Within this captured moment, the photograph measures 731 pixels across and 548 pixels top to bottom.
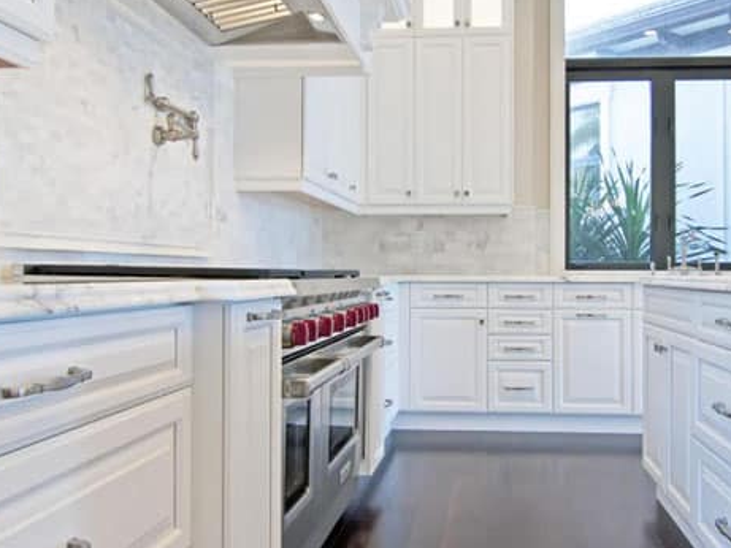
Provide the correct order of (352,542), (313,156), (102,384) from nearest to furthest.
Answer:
1. (102,384)
2. (352,542)
3. (313,156)

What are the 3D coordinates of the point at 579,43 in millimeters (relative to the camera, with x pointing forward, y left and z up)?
(4334, -1493, 1605)

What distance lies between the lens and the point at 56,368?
36.7 inches

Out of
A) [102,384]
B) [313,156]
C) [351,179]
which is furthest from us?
[351,179]

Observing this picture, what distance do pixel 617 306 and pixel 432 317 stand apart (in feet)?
3.50

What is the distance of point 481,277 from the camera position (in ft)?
12.1

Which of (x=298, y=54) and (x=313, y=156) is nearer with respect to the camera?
(x=298, y=54)

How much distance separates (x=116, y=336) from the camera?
107 centimetres

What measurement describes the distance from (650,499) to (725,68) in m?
3.09

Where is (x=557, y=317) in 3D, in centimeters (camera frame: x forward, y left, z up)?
(364, -111, -25)

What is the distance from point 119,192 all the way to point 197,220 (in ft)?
1.80

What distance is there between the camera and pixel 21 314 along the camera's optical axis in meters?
0.81

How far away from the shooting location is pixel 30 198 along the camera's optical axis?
65.6 inches

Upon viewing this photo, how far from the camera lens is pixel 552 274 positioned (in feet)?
13.6

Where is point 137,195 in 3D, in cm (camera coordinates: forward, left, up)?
(215, 70, 25)

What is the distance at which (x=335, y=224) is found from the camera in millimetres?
4414

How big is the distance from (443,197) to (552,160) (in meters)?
0.82

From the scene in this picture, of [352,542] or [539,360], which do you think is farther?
[539,360]

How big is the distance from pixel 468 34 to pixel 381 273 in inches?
63.6

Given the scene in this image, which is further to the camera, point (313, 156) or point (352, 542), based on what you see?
point (313, 156)

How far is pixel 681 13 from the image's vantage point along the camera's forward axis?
424 cm

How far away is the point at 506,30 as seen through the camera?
12.8 ft

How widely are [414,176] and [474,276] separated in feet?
2.45
